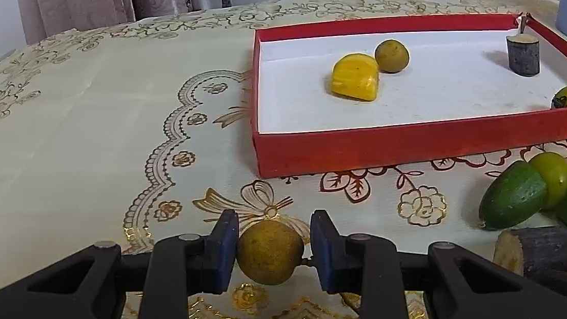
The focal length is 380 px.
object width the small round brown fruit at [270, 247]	2.3 cm
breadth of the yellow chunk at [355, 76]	3.8 cm
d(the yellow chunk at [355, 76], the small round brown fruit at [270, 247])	19.9 cm
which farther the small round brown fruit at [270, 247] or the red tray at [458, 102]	the red tray
